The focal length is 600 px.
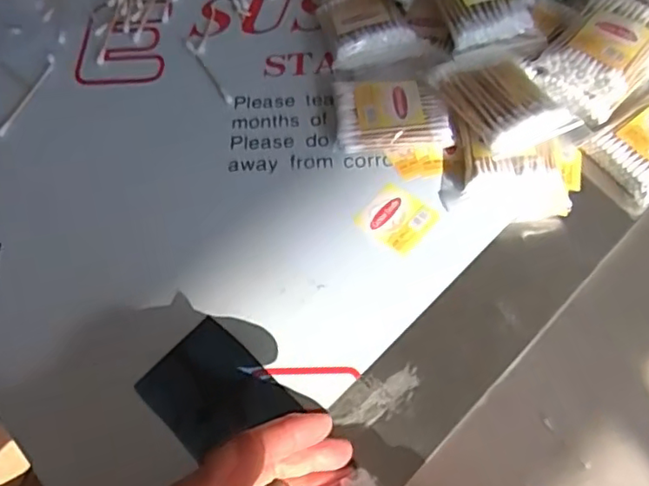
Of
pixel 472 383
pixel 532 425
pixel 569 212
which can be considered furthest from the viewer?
pixel 532 425

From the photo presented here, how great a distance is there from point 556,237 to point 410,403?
5.60 inches

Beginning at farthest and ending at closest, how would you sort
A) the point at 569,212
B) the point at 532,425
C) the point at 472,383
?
1. the point at 532,425
2. the point at 569,212
3. the point at 472,383

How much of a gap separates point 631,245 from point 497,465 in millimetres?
349

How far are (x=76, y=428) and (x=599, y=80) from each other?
39.7 cm

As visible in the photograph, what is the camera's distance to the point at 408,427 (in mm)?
321

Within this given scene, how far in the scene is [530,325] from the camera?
1.125 feet

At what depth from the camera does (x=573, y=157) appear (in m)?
0.395

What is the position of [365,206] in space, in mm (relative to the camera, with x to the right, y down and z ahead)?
(26, -24, 387)

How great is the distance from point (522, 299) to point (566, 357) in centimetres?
45.1

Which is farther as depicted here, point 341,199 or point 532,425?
point 532,425

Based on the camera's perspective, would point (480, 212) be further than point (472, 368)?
Yes

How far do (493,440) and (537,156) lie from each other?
46.5 centimetres

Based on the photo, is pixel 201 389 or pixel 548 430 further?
pixel 548 430

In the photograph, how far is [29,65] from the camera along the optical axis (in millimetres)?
462

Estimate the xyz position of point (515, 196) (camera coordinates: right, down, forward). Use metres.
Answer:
(0.119, -0.029, 0.371)

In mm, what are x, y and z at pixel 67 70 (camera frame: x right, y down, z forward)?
(-199, -133, 461)

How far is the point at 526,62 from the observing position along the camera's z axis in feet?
1.329

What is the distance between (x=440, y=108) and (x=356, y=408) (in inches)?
8.08

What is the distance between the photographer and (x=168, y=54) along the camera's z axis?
46.5cm

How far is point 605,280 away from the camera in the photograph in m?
0.774

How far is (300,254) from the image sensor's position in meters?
0.375

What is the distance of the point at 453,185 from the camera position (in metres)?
0.389
